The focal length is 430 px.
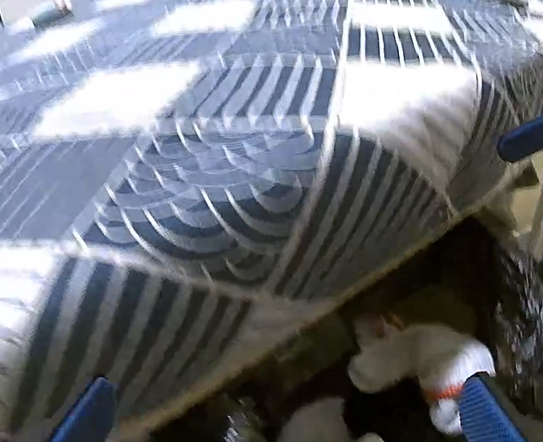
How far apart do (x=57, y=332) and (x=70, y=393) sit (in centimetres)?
2.1

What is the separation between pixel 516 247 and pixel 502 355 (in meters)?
0.069

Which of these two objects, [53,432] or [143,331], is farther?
[143,331]

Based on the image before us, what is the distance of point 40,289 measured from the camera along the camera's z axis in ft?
0.376

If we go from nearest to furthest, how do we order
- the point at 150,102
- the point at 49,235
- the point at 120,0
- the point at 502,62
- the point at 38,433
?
the point at 38,433 < the point at 49,235 < the point at 150,102 < the point at 502,62 < the point at 120,0

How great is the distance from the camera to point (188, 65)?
0.234 meters

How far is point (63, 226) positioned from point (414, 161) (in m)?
0.138

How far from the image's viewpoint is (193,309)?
0.432 ft

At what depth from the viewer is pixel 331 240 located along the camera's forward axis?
0.158 metres

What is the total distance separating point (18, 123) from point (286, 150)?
159mm

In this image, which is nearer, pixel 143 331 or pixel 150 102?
pixel 143 331

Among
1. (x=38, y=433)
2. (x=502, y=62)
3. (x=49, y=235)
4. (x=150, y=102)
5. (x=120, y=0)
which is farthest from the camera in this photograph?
(x=120, y=0)

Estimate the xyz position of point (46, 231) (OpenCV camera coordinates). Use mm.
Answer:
(-78, 2, 134)

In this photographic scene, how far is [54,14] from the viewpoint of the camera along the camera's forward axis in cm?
41.0

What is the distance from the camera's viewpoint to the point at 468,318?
254 mm

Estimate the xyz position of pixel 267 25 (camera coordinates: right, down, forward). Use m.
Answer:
(-0.003, -0.140, 0.283)

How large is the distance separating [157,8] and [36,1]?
1389 millimetres

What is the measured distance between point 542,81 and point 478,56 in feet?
0.184

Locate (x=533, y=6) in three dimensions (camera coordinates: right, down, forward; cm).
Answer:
(28.1, -24.2, 36.0)

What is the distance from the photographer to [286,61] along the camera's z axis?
22.5 centimetres

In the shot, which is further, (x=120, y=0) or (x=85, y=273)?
(x=120, y=0)

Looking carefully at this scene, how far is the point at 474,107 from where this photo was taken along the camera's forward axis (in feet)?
0.627

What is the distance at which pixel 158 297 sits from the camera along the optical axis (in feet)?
0.405
